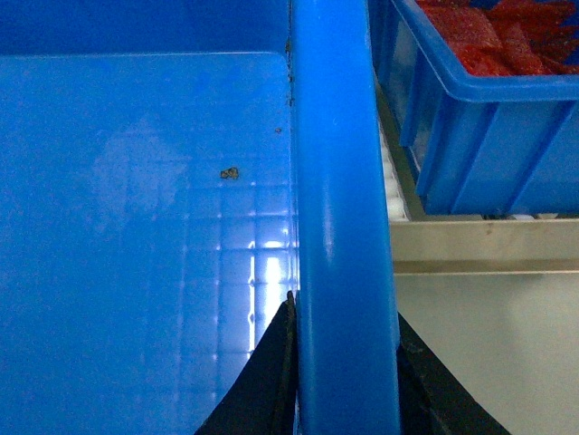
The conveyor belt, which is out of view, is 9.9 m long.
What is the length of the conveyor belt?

9.9 m

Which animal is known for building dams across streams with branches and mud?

The beaver is known for building dams.

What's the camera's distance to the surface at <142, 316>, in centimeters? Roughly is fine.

~21 centimeters.

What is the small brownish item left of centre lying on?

The floor of a blue crate

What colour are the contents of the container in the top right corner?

Red

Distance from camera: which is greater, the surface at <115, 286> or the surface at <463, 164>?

The surface at <463, 164>.

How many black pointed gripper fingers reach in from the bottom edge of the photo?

There are two black gripper fingers.

